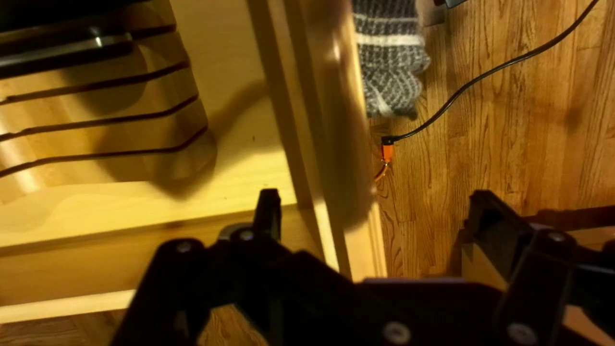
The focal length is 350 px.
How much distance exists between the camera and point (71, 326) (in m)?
1.24

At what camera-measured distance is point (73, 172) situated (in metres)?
0.26

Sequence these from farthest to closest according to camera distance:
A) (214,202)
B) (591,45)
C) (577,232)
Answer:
(577,232), (591,45), (214,202)

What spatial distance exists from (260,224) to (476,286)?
0.07 meters

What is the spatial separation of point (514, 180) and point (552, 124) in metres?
0.19

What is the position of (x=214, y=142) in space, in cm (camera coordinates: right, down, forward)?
(-7.5, -2.5, 27.4)

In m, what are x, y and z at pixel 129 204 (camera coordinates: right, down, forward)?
(-0.155, 0.026, 0.303)

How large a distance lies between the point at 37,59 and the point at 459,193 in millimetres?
1131

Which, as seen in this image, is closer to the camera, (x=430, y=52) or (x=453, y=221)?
(x=430, y=52)

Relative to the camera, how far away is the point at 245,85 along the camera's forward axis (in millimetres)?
256

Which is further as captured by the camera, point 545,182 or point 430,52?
point 545,182

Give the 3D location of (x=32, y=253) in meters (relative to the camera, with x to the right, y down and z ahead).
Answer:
(-0.244, 0.070, 0.310)

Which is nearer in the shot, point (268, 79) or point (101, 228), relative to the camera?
point (268, 79)

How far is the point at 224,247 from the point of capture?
115 millimetres

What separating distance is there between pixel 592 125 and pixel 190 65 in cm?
117.3

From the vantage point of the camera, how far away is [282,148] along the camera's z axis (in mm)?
278

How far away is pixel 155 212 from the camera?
1.003 ft

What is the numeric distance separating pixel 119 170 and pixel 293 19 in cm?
17.3

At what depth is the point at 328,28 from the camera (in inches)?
5.45

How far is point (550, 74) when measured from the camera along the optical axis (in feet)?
3.13

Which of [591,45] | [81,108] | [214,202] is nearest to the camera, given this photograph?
[81,108]

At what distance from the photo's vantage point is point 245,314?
11.4 centimetres
